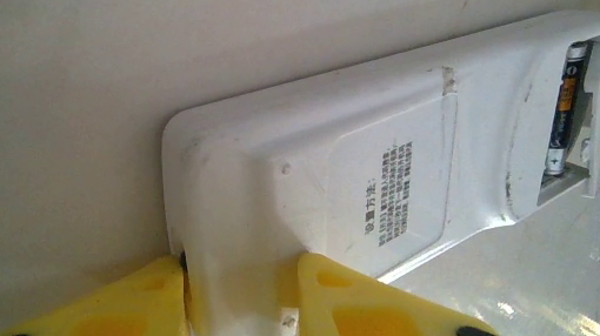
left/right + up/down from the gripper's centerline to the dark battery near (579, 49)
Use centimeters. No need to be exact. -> 9 centimetres to the right, then 3 centimetres up.
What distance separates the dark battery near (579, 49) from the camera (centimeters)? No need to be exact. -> Roughly 13 centimetres.
